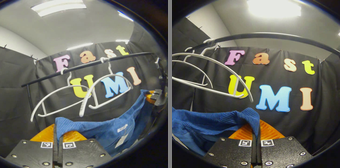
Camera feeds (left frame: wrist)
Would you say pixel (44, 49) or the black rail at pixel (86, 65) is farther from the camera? pixel (44, 49)
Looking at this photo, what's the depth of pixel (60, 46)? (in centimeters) 239.0
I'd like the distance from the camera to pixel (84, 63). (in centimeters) 114.4
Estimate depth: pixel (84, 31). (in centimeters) 180.1
